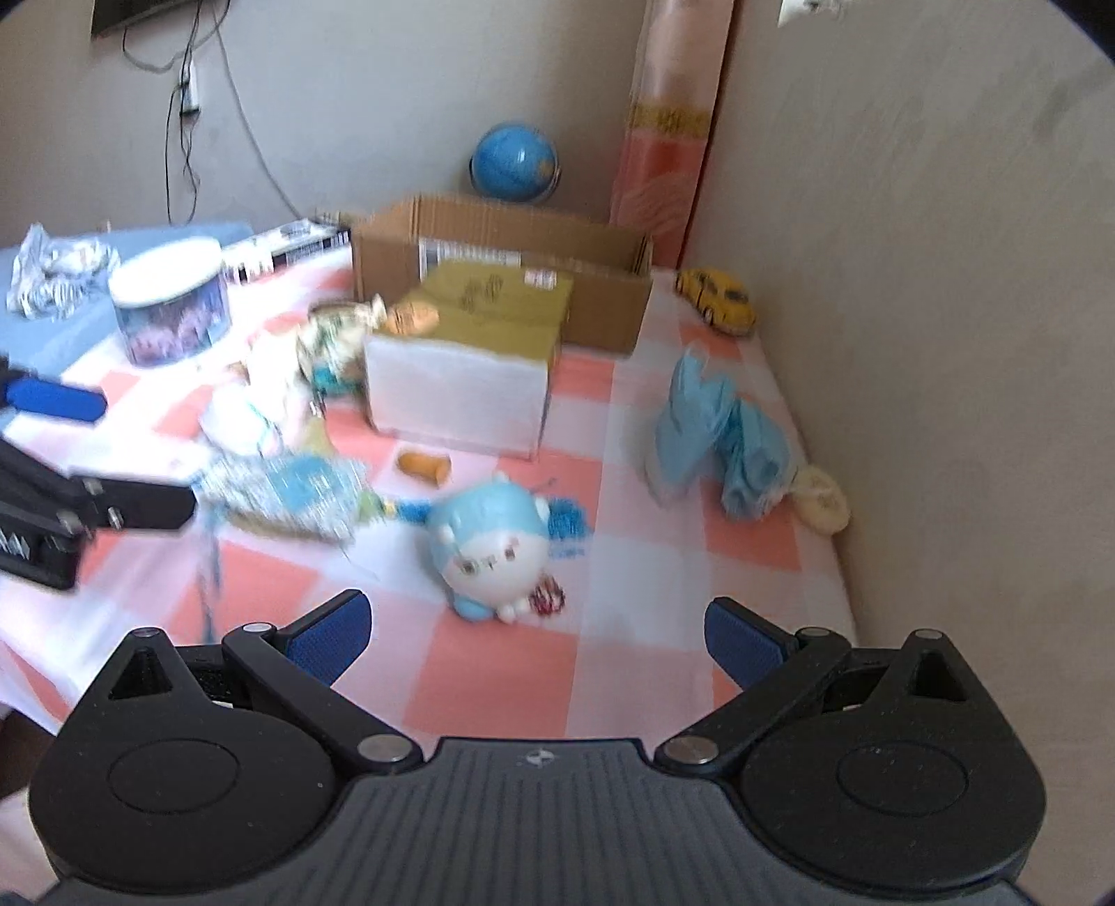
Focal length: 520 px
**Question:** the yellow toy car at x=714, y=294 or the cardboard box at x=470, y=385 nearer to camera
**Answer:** cardboard box

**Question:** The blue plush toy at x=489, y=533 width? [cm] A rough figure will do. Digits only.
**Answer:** 4

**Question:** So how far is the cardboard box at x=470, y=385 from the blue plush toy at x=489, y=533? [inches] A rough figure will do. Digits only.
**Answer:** 4

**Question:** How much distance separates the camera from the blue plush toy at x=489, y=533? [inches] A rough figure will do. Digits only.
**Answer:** 7

